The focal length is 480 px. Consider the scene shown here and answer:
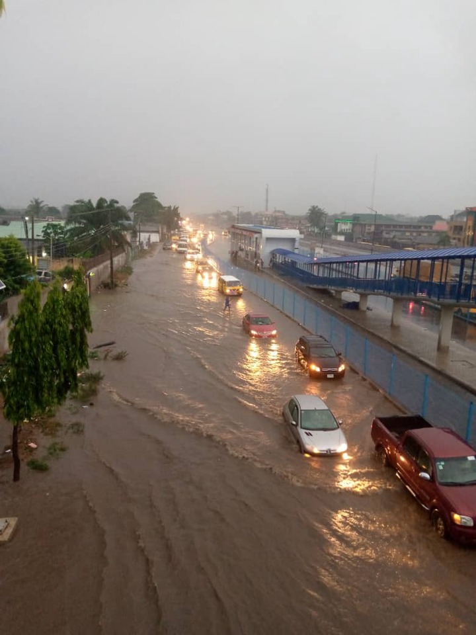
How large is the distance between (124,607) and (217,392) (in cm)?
1040

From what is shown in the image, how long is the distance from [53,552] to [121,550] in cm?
121

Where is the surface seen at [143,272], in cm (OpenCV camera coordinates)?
(-1094, -518, 5559)

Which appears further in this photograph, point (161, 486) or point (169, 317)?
point (169, 317)

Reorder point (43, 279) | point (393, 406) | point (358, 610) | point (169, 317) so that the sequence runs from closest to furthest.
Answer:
1. point (358, 610)
2. point (393, 406)
3. point (169, 317)
4. point (43, 279)

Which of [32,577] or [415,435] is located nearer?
[32,577]

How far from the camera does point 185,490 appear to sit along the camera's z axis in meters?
10.8

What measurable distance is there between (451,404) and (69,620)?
12.9m

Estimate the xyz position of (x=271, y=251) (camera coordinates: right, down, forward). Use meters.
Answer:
(4.40, -8.75, 63.03)

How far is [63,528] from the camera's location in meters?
9.39

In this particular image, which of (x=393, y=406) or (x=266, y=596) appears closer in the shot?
(x=266, y=596)

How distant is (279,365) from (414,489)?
11.2 metres

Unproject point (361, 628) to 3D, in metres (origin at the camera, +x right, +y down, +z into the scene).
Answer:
(1.79, 4.50, 6.92)

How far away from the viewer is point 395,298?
29.2 m

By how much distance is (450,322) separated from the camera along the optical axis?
79.8ft

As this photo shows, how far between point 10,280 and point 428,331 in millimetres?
24438

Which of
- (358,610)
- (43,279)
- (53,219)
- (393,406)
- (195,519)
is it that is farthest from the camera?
(53,219)

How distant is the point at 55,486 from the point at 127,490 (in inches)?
65.1

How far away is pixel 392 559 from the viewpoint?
859cm

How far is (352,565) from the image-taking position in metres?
8.39

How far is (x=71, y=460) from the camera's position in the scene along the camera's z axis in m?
12.2

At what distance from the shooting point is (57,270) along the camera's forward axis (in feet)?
131

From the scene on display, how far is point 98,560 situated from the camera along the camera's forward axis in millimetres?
8383
